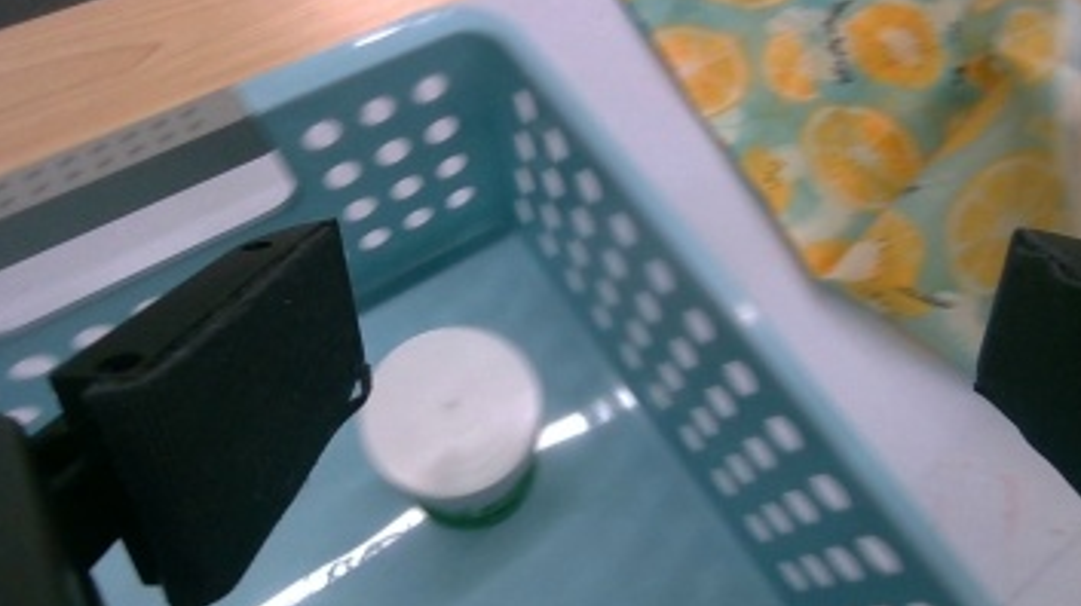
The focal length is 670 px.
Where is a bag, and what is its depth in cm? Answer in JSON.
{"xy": [895, 84], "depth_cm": 27.7}
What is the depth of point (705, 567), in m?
0.192
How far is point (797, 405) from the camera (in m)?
0.132
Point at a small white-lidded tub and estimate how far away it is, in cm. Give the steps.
Location: (448, 420)
Edge pixels: (414, 496), (495, 334)
Size in the image = √((495 - 414)² + (496 - 334)²) = 181 px
Physical size ≈ 4.0 cm
Depth = focal length · physical size / size in the image = 670 · 4.0 / 181 = 14.8 cm
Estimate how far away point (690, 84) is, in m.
0.266
